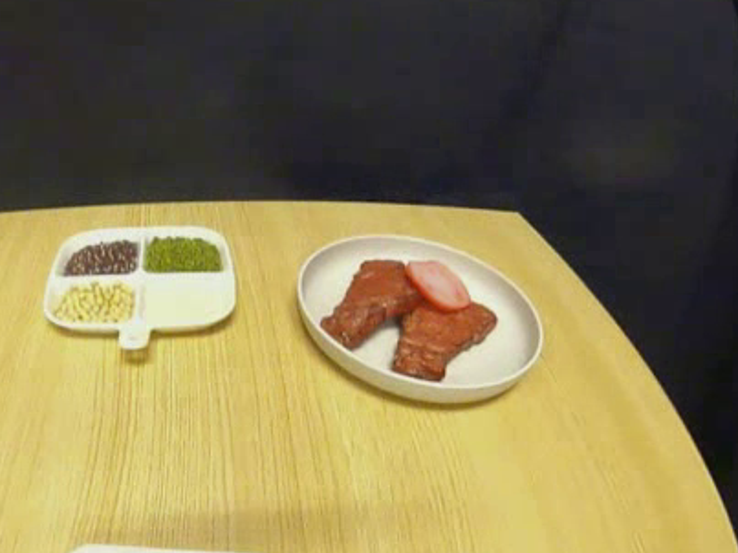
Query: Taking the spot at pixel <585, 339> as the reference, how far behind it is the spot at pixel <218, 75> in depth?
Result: 9.6 cm
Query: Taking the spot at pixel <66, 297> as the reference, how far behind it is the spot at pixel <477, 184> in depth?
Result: 33.1 cm
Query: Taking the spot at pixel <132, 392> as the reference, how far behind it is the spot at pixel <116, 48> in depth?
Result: 20.5 cm
